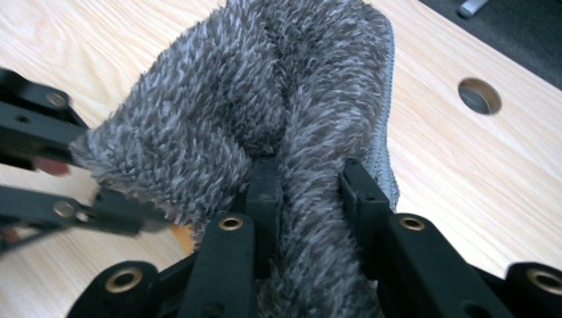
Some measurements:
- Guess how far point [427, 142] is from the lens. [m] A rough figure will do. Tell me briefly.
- Its depth is about 0.28 m.
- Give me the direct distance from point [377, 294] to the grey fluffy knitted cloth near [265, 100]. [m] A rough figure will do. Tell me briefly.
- approx 0.08 m
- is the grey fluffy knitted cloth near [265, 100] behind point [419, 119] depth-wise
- no
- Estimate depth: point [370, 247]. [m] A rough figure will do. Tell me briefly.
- Somewhere near 0.08 m.
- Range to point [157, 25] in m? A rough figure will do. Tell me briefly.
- 0.30 m, roughly.
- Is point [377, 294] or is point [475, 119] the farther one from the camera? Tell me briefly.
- Looks like point [475, 119].
